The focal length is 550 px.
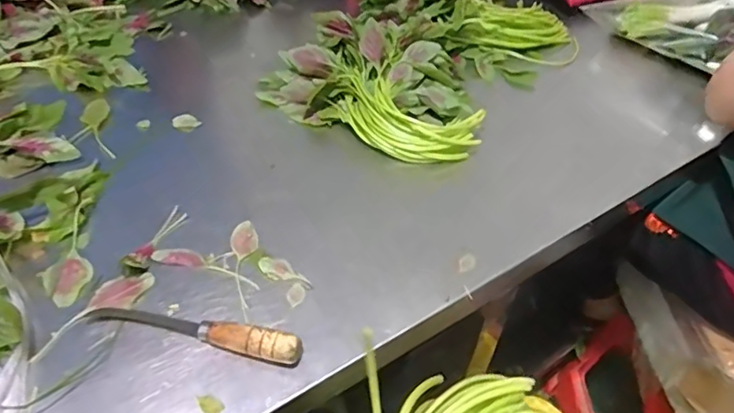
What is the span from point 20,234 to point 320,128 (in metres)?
0.359

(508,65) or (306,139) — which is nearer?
(306,139)

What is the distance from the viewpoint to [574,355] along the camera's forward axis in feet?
3.914

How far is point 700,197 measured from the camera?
0.731m

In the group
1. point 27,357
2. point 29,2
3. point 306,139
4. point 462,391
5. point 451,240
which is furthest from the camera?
point 29,2

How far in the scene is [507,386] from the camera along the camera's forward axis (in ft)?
1.408

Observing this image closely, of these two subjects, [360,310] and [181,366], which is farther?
[360,310]

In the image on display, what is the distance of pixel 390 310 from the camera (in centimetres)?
54.9

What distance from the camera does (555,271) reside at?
1.123m

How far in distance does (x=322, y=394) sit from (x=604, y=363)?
40.34 inches

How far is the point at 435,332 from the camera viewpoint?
0.583 meters

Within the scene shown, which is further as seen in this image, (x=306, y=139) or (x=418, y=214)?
(x=306, y=139)

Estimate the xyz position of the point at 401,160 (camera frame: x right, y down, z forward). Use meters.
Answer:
(0.045, -0.059, 0.704)

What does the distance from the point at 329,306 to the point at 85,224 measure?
0.284 meters

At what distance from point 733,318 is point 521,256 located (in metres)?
0.311

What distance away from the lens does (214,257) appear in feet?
1.921

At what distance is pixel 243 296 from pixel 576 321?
2.685 ft

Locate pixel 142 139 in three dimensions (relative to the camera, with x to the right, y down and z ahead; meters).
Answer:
(-0.284, -0.085, 0.705)

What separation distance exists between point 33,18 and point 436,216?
0.639m

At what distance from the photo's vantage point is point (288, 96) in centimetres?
77.2

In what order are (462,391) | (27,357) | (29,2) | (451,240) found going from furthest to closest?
(29,2) > (451,240) > (27,357) > (462,391)

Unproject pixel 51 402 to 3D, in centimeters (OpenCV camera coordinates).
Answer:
(-26.4, 16.4, 47.2)

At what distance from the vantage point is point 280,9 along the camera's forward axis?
101.3cm
